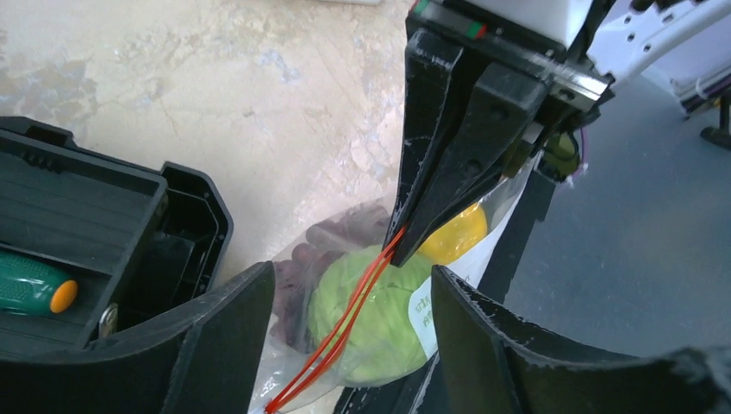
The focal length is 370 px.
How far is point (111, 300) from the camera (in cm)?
18.5
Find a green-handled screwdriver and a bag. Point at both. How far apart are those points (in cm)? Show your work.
Green-handled screwdriver: pixel (39, 289), depth ≈ 17.6 cm
Bag: pixel (391, 361), depth ≈ 22.8 cm
Gap across the image ≈ 18.0 cm
Depth gap = 22.8 − 17.6 = 5.2 cm
Total distance = √(gap across the image² + depth gap²) = √(18.0² + 5.2²) = 18.7 cm
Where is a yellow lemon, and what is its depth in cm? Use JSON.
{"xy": [463, 232], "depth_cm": 25.6}
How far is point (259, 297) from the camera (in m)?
0.127
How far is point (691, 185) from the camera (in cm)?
58.1
